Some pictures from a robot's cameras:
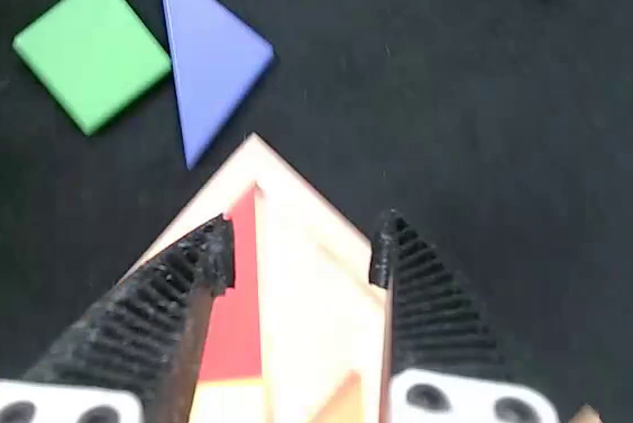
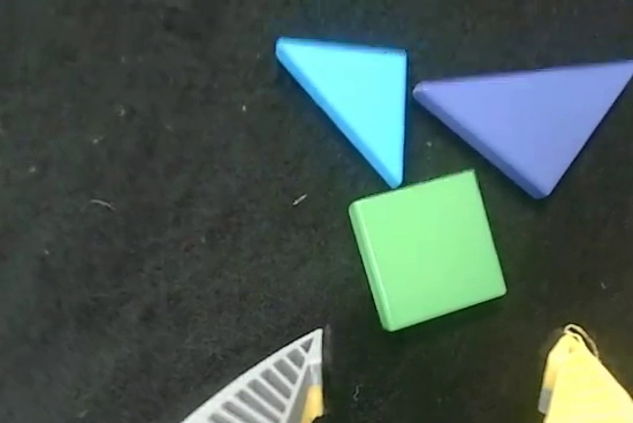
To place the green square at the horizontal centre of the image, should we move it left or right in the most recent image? Left.
